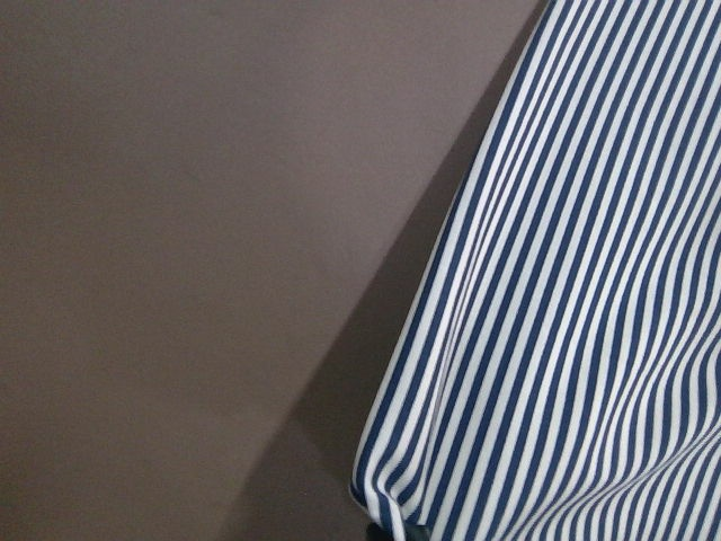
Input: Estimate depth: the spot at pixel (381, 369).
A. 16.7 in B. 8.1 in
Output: B
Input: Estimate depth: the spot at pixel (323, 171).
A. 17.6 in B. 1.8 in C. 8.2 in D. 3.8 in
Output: C
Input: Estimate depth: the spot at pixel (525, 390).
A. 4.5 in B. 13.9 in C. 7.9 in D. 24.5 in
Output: C
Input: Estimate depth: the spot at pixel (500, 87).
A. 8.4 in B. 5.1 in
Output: A
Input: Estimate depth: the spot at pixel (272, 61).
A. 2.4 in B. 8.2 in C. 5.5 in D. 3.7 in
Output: B
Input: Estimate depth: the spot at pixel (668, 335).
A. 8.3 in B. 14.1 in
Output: A
